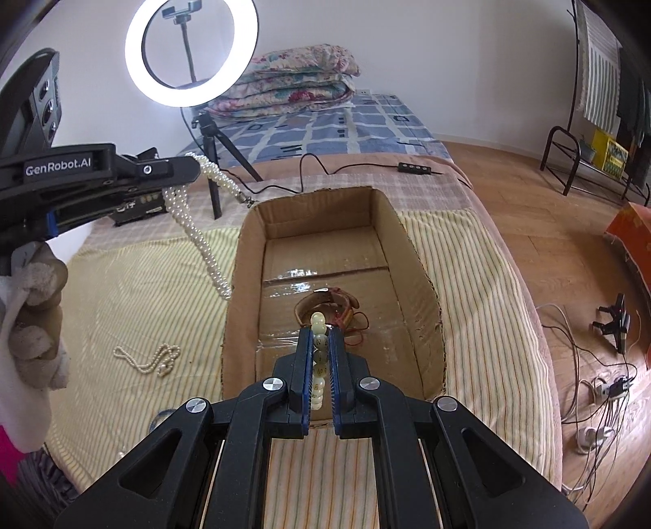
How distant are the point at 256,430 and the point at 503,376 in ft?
0.829

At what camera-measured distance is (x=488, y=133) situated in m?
1.260

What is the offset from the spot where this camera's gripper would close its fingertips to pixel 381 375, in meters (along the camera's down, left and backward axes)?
(0.058, -0.054, -0.079)

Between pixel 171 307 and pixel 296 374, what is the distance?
29.4 cm

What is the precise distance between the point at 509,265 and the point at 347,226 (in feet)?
0.774

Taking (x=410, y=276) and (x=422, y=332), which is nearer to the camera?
(x=422, y=332)

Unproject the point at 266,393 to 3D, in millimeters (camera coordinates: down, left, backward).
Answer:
(37, 16, -69)

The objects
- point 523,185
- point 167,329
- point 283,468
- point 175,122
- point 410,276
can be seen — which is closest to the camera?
point 283,468

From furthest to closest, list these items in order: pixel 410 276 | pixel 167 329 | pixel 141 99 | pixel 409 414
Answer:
pixel 141 99 → pixel 167 329 → pixel 410 276 → pixel 409 414

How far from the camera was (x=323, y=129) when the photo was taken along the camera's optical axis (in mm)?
756

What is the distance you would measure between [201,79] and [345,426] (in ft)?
1.527

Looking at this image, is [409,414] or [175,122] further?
[175,122]

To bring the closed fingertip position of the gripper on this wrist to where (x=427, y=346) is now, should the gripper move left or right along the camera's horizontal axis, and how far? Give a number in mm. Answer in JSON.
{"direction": "right", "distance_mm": 93}

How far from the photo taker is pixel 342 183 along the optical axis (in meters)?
0.446

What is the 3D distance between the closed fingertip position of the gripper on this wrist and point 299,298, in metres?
0.153

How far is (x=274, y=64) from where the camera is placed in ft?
2.543

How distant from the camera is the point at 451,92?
1.125m

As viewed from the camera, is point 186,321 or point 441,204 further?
point 441,204

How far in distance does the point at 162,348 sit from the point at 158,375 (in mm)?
37

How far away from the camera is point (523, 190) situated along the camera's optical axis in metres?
0.966

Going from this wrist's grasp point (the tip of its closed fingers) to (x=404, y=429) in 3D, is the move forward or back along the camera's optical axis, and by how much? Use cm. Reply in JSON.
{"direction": "back", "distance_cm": 7.7}

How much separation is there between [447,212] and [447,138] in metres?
1.467

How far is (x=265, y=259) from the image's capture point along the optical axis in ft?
1.068

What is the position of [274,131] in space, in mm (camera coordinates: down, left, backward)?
(-507, 169, -802)

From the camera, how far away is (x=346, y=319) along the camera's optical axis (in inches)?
8.86

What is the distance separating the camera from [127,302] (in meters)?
0.315

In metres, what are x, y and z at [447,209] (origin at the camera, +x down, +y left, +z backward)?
(-0.100, -0.209, -0.365)
